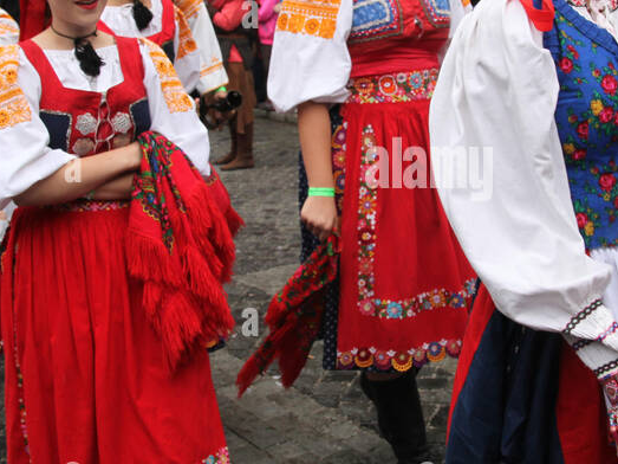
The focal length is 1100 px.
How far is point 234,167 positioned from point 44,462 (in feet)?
26.4

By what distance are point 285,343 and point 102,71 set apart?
1.36 m

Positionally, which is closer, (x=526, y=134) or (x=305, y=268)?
(x=526, y=134)

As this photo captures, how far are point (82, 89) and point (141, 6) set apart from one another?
5.86 ft

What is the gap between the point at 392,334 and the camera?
395cm

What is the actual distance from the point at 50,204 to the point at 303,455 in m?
1.78

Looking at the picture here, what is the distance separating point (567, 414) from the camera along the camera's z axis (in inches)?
88.2

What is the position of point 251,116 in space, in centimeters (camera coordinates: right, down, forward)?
(-59, -119, 1148)

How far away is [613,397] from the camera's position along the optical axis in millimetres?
2026

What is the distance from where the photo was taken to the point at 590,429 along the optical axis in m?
2.23

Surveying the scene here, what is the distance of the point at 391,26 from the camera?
3.90 m

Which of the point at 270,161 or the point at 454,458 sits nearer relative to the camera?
the point at 454,458

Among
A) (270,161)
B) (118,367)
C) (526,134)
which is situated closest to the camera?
(526,134)

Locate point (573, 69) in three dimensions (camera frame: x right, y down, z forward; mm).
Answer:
(561, -345, 2284)

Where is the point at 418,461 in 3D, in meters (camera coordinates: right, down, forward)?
(0.41, 0.86, 4.12)

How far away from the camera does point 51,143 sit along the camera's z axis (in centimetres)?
327

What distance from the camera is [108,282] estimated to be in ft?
10.8

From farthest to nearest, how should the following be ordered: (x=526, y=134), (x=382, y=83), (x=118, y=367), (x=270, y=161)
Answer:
(x=270, y=161) → (x=382, y=83) → (x=118, y=367) → (x=526, y=134)

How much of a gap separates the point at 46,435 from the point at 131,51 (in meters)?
1.18

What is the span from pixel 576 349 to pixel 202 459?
60.4 inches

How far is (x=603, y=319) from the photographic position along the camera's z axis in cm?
208

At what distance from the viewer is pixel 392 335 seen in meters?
3.95

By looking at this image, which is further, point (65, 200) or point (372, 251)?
point (372, 251)
